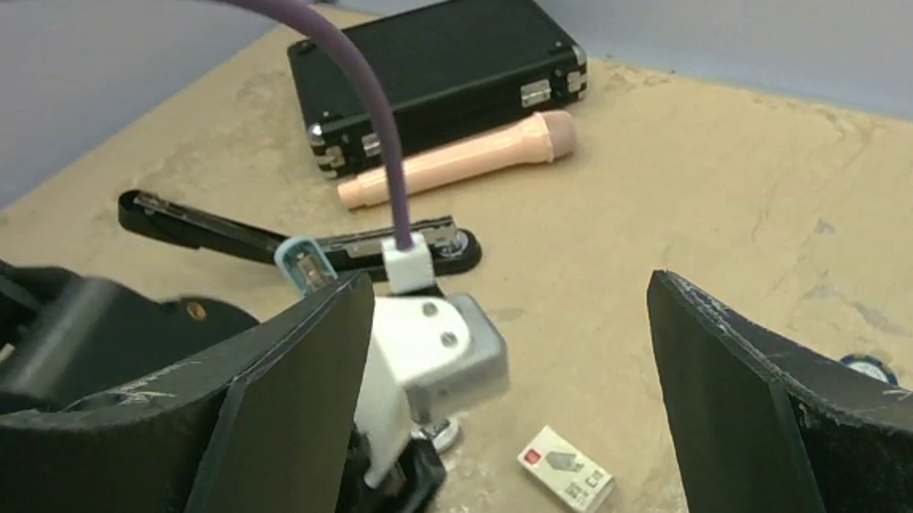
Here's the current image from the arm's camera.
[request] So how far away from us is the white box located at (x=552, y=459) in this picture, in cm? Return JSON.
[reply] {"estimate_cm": 39.2}
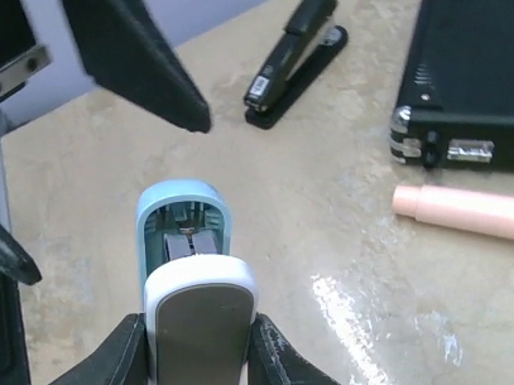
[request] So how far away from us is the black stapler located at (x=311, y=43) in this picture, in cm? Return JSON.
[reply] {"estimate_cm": 51.6}
